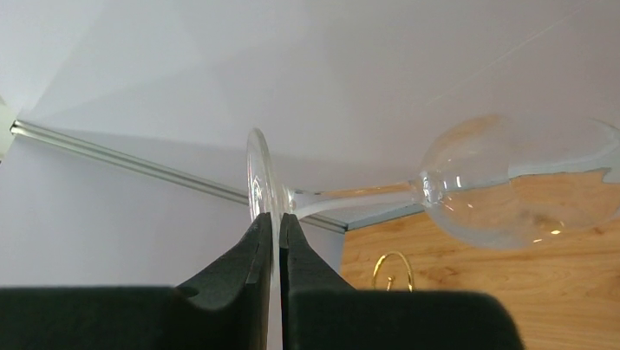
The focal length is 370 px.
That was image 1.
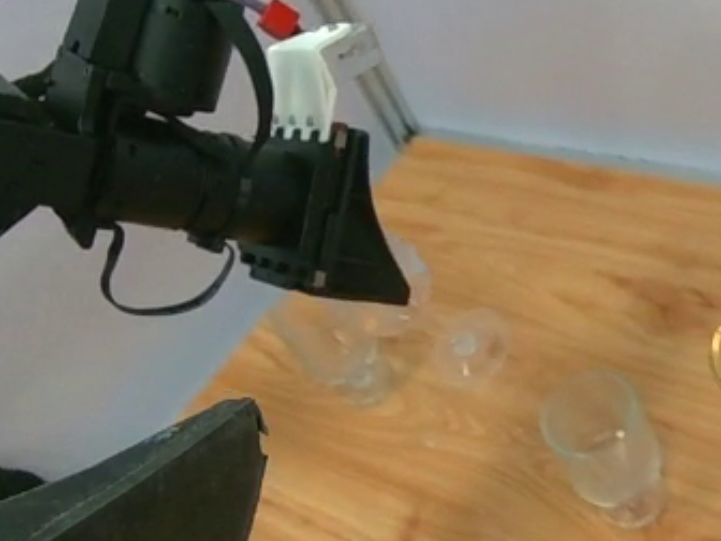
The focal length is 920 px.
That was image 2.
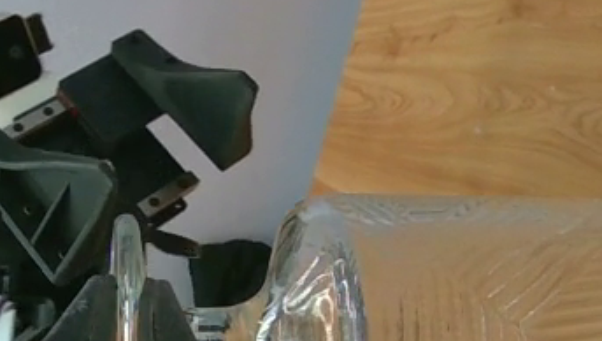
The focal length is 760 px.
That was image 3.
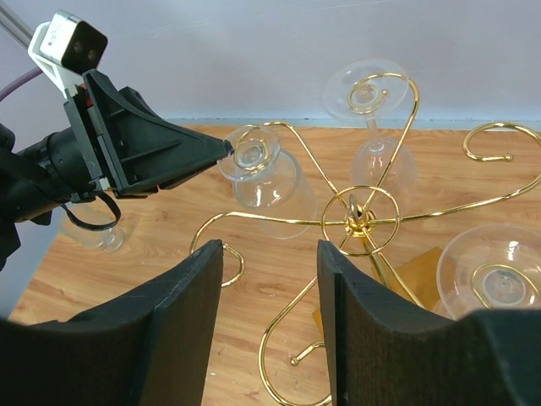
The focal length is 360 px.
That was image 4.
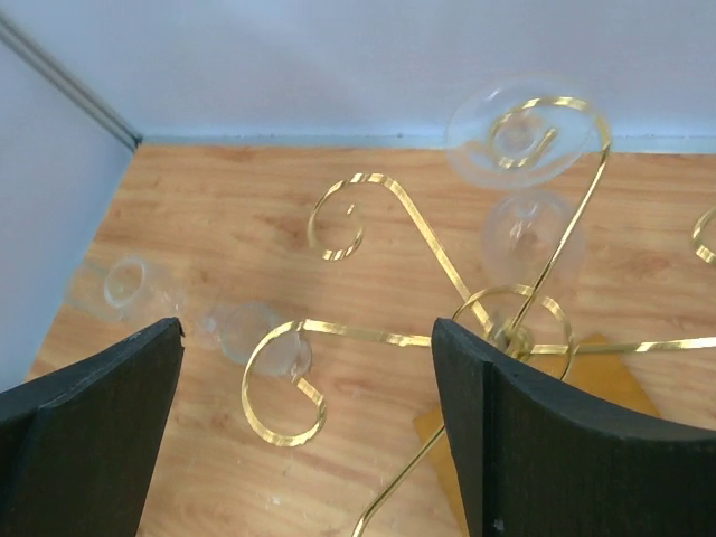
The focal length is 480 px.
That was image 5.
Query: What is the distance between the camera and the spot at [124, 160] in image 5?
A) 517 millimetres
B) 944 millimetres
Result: B)
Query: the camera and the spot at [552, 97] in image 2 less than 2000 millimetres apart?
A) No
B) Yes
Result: B)
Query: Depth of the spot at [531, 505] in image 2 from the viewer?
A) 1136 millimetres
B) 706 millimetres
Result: B)
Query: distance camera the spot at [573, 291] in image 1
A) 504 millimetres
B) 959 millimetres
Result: A)
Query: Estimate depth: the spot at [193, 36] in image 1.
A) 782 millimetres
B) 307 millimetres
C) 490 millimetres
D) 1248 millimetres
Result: C)
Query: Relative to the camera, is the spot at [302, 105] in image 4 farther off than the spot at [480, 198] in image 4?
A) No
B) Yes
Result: B)
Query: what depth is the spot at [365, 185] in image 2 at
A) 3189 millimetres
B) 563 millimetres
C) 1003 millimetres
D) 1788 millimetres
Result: B)
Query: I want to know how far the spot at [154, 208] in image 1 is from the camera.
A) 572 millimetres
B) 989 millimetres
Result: B)
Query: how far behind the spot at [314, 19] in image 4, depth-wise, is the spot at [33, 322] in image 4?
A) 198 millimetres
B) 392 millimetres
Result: A)
